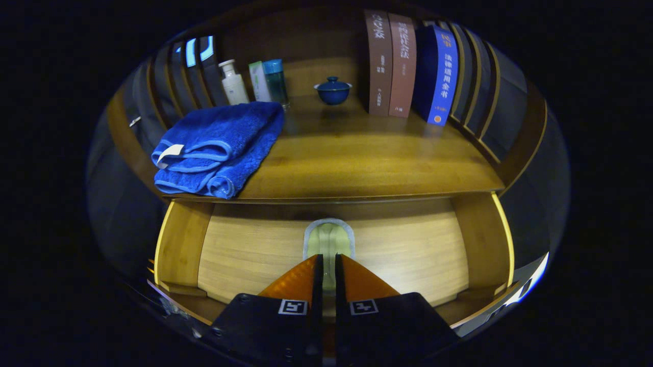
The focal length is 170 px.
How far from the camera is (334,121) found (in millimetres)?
252

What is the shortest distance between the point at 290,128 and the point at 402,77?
0.210m

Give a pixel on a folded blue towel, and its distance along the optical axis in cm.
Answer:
(220, 148), 14.4 cm

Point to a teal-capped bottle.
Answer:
(276,81)

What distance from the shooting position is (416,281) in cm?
19.0

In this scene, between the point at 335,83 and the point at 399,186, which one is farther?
the point at 335,83

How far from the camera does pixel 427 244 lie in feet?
0.732

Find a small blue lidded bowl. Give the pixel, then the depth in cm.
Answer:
(333, 91), 25.2 cm

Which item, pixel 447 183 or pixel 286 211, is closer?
pixel 447 183

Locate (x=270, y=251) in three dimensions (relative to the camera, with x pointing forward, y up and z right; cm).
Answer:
(23.8, -11.0, -9.5)

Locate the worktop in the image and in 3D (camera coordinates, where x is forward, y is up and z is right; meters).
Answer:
[357, 163], at (0.181, 0.035, 0.030)

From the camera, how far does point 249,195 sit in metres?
0.159

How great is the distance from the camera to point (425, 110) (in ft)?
0.773

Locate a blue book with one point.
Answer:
[436, 74]

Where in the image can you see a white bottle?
(233,82)

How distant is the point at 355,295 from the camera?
0.074 m

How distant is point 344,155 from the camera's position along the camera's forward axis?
0.629 ft

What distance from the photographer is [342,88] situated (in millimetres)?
251

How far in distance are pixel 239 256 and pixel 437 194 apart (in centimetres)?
30.5

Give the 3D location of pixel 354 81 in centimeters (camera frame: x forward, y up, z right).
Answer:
(32.5, 30.9, 6.0)

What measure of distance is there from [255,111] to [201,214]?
24.1cm

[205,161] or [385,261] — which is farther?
[385,261]

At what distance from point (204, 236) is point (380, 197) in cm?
32.6
